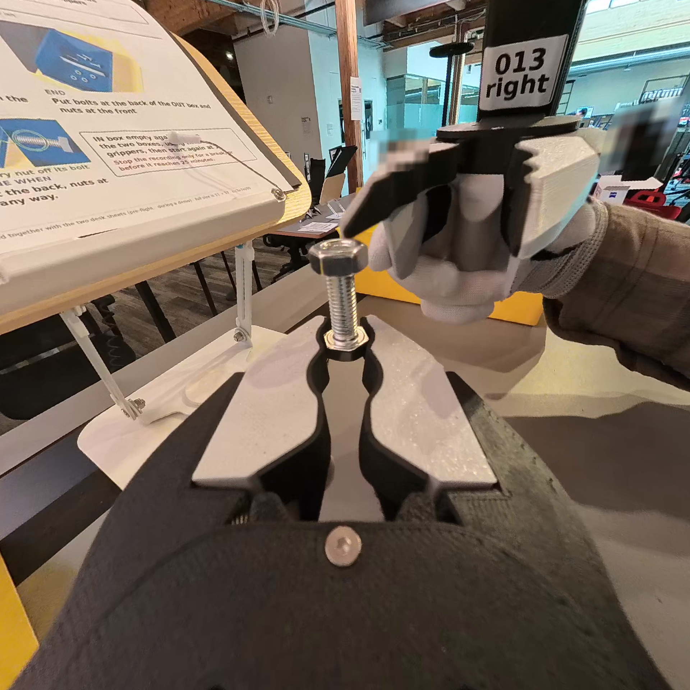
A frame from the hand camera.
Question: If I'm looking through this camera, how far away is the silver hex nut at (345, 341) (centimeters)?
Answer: Its depth is about 10.8cm.

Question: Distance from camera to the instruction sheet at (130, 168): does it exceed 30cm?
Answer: No.

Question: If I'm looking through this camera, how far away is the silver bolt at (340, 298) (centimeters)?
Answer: 9.8cm, roughly.

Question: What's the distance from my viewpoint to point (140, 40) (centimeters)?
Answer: Close to 25.9cm.

